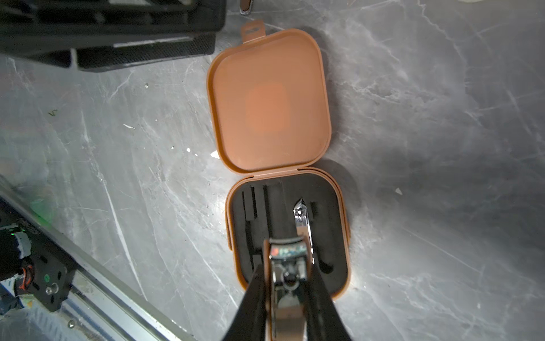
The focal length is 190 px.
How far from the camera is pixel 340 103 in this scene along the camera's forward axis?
0.561ft

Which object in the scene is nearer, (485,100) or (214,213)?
(485,100)

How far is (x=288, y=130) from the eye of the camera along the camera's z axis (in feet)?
0.56

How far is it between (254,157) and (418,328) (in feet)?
0.64

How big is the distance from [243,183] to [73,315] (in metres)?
0.31

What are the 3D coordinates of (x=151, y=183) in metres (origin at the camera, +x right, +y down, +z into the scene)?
(-0.149, 0.018, 0.226)

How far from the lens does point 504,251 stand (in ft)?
0.47

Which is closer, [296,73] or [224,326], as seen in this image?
[296,73]

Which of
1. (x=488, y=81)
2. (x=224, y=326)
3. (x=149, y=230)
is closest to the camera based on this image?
(x=488, y=81)

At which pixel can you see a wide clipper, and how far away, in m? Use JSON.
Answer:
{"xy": [287, 251], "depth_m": 0.077}

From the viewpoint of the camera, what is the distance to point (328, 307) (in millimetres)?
61

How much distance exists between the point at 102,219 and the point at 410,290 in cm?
35.1

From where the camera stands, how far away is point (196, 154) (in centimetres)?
21.0

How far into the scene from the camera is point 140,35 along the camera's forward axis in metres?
0.08

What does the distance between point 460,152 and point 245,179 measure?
0.18 meters

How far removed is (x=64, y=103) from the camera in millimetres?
262

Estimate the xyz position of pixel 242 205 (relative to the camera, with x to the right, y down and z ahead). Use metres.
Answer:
(-0.032, 0.033, 0.179)

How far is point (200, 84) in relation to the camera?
207 mm
